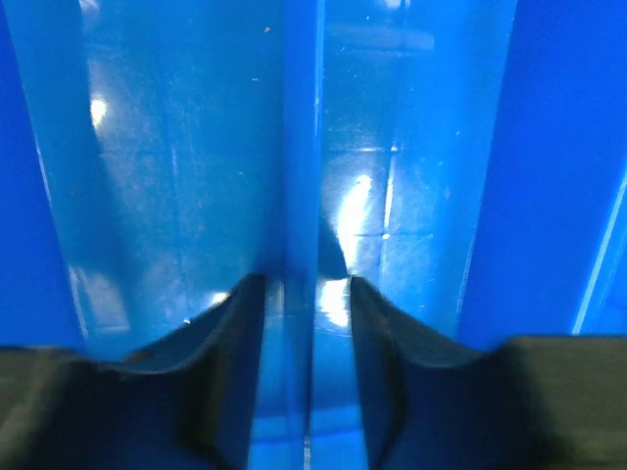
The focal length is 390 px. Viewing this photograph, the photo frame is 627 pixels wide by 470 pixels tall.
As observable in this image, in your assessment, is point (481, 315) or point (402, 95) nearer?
point (402, 95)

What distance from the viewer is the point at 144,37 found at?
0.392ft

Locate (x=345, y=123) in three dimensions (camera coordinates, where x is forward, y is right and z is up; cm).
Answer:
(13.9, 1.1, 4.1)

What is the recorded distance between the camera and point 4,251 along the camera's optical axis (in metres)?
0.11

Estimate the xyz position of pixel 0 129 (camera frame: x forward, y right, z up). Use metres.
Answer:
(0.111, -0.092, 0.031)

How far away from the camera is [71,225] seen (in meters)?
0.13

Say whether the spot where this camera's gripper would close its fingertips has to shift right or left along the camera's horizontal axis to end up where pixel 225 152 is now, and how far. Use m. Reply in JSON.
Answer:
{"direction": "left", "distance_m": 0.028}

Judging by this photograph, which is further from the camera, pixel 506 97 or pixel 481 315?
pixel 481 315

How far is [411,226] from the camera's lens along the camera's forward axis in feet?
0.52

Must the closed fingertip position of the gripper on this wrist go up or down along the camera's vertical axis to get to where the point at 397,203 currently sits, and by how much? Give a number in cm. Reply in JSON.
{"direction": "up", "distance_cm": 3.2}

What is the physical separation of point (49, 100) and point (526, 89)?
0.519ft

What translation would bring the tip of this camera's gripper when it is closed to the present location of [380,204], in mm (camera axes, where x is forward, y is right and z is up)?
(4, 30, 31)

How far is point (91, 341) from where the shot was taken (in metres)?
0.15

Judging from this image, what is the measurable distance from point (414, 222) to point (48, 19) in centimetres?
14.1

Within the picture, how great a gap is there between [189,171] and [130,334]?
7.1 centimetres

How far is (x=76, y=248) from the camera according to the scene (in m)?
0.14

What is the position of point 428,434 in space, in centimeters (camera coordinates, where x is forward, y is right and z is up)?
(5.5, 1.6, -2.8)

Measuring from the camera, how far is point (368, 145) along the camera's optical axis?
144 millimetres

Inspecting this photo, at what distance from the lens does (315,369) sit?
174mm

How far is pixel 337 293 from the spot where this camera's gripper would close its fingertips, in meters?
0.02

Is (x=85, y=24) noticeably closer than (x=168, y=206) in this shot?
Yes

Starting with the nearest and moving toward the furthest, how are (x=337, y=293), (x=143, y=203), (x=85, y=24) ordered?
1. (x=85, y=24)
2. (x=143, y=203)
3. (x=337, y=293)

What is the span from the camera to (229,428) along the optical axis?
73 millimetres

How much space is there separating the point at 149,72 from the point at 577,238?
14.4cm

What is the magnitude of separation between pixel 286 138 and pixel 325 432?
0.13 meters

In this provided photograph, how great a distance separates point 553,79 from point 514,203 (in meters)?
0.04

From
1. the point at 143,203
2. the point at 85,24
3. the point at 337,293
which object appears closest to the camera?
the point at 85,24
